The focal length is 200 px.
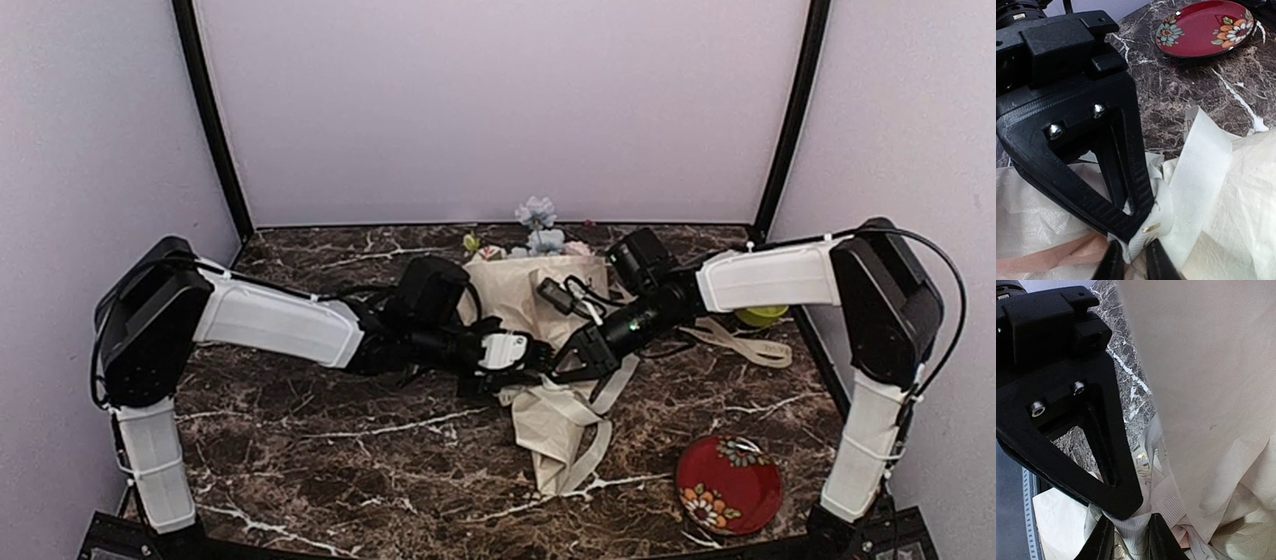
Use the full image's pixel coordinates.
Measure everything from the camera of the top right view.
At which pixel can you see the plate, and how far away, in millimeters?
(1206, 26), 269 millimeters

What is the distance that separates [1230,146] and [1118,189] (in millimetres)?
63

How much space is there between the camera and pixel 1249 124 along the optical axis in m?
0.183

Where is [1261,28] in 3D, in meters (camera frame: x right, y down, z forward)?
(0.187, -0.165, 0.224)

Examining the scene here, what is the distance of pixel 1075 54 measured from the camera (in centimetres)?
7.1

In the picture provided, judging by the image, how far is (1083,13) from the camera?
74mm

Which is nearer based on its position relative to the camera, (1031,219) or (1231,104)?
(1031,219)

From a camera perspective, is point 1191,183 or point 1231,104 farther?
point 1231,104

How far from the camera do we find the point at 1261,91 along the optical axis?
19.0cm

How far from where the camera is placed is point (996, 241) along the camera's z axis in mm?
119

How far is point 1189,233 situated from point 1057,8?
0.593 metres

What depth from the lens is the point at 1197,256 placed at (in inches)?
3.37

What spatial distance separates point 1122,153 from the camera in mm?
92

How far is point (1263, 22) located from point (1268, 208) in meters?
0.291

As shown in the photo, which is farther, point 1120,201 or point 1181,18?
point 1181,18

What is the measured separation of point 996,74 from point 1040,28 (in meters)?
0.024

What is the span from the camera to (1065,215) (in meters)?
0.153

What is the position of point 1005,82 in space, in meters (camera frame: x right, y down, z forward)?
(-0.052, -0.023, 0.066)
